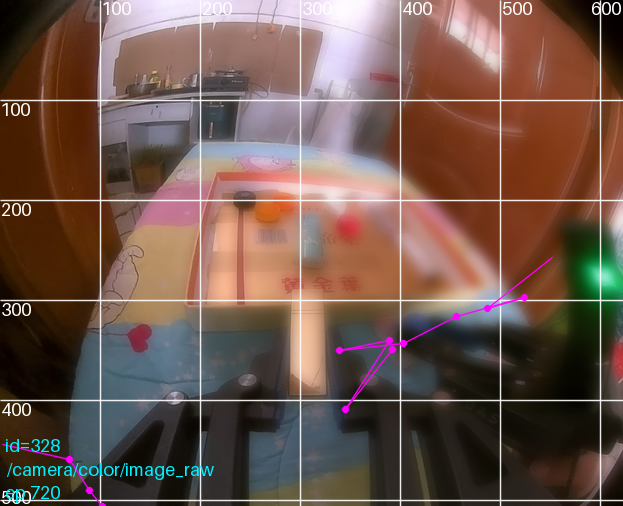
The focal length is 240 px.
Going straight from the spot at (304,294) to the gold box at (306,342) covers 2.8 cm.
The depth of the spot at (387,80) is 114.7 cm.
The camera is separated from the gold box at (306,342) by 11.2 cm.
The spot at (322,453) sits 11.9 cm from the camera.
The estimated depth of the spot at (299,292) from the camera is 13.0 cm.
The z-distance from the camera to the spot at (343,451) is 12.1 cm.
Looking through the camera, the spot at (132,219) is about 118.5 cm away.
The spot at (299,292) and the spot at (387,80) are 172.7 cm apart.
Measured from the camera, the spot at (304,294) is 13.0 cm away.
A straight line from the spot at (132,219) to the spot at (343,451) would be 162.0 cm long.
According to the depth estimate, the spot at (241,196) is 28.8 cm from the camera.
